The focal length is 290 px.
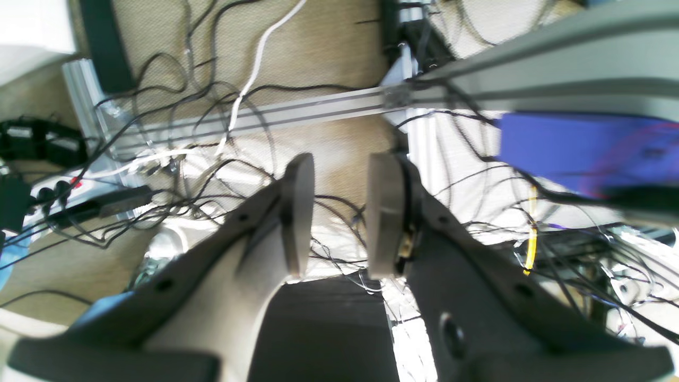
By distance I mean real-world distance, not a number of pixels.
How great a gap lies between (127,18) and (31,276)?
810 mm

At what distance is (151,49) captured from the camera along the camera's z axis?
0.700 metres

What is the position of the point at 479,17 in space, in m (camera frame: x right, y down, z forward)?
(0.328, -0.431, 0.697)

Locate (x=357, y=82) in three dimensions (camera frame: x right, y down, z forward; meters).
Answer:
(0.030, -0.280, 0.724)

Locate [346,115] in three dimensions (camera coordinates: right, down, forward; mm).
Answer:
(4, -188, 689)

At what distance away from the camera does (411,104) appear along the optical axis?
0.648 metres

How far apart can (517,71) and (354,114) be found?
457 millimetres

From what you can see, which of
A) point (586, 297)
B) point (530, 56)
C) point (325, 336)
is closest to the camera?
point (530, 56)

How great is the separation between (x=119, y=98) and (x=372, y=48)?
650mm

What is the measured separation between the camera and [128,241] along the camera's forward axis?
0.819m

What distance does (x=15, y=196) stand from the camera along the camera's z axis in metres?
0.473

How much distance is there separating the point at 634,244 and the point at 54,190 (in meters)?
1.392

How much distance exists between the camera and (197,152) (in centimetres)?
75.3

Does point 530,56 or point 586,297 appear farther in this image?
point 586,297

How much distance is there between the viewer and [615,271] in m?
0.825

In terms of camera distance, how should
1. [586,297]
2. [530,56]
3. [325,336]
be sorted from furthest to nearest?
[586,297] > [325,336] > [530,56]

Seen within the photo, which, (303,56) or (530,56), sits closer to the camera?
(530,56)

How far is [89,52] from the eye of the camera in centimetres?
69.3

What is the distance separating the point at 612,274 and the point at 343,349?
0.820 m

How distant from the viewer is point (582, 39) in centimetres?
19.0

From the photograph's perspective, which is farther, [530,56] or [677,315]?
[677,315]

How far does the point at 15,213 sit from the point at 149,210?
1.062ft

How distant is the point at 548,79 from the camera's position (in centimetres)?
22.3
